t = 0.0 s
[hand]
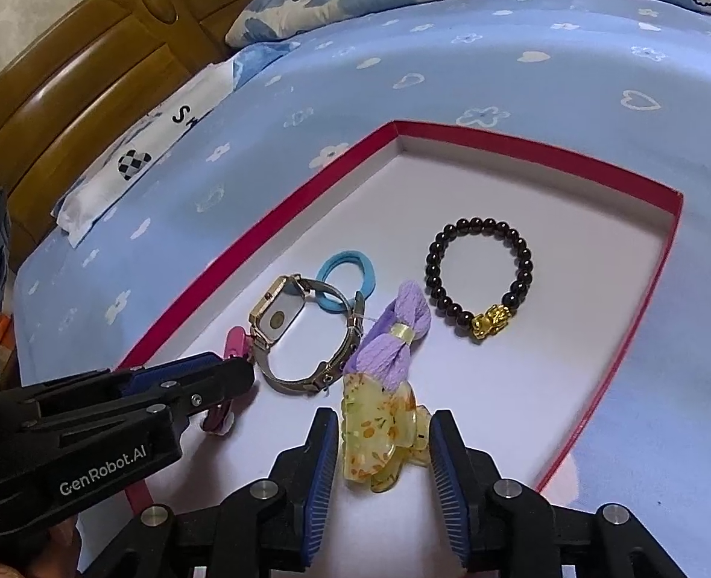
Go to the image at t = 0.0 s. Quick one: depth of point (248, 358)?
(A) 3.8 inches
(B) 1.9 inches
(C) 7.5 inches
(C) 7.5 inches
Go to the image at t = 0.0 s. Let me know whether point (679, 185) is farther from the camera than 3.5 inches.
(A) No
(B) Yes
(B) Yes
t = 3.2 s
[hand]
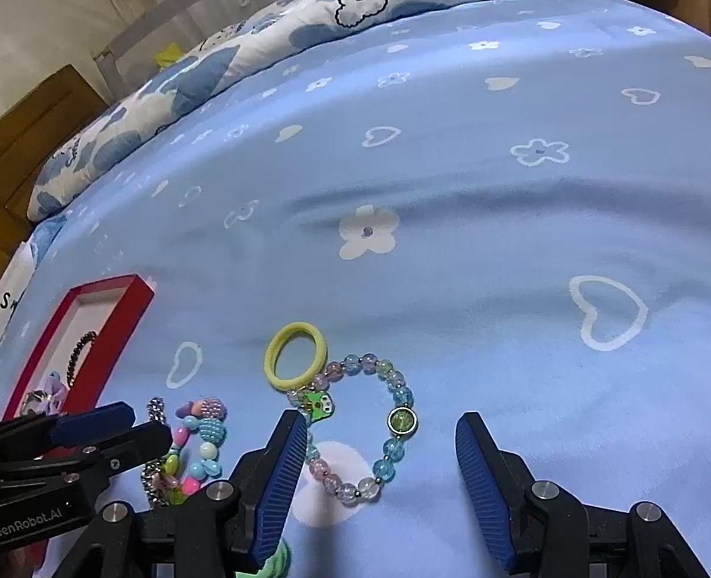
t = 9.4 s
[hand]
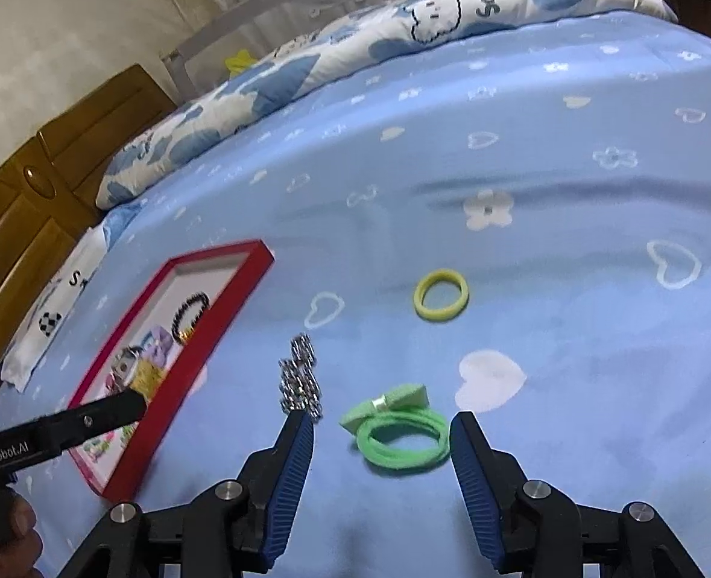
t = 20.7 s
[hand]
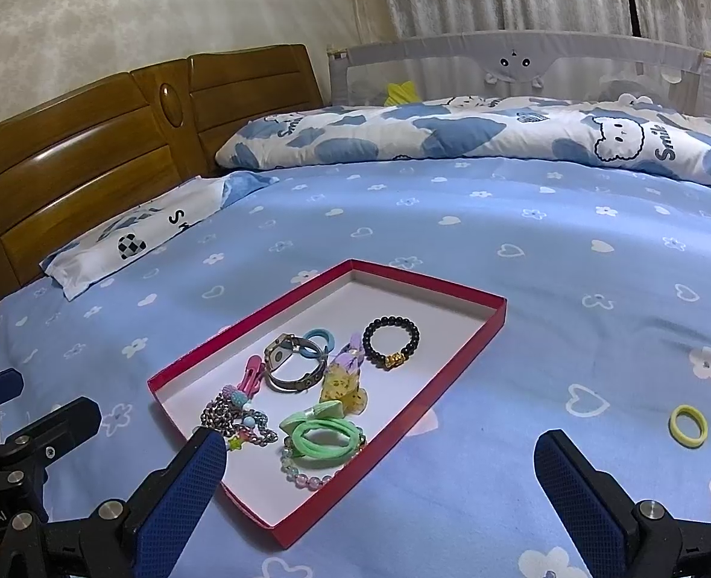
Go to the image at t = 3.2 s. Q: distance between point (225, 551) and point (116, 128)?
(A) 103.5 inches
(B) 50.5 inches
(B) 50.5 inches
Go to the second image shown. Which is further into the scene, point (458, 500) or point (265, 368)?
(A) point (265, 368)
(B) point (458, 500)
(A) point (265, 368)
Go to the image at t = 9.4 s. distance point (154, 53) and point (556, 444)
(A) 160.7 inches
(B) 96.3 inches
(B) 96.3 inches
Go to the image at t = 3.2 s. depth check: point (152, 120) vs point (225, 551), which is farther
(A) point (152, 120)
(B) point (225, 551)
(A) point (152, 120)
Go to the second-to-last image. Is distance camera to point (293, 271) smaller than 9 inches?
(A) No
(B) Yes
(A) No
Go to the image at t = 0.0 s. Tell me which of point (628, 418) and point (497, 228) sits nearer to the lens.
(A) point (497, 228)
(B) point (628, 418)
(B) point (628, 418)
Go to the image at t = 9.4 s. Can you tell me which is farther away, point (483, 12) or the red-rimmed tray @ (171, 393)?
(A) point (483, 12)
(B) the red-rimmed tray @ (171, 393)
(A) point (483, 12)
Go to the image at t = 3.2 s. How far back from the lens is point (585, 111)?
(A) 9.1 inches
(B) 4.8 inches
(A) 9.1 inches
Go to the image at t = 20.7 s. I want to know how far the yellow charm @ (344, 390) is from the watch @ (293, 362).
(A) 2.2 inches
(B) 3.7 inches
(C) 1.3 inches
(B) 3.7 inches
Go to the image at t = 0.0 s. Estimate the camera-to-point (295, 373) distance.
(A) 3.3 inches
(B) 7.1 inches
(B) 7.1 inches
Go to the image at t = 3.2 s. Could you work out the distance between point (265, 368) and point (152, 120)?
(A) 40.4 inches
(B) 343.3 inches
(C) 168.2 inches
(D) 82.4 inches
(A) 40.4 inches
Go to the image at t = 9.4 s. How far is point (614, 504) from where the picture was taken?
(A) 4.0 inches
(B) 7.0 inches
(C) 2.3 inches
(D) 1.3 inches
(A) 4.0 inches
